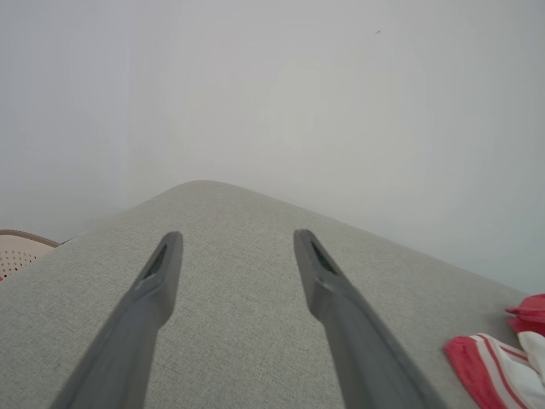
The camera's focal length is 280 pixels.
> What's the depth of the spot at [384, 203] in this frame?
65 cm.
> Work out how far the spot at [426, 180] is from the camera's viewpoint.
62 cm.
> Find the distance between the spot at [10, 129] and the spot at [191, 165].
40 cm.
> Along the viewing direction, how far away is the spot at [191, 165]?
68 cm.
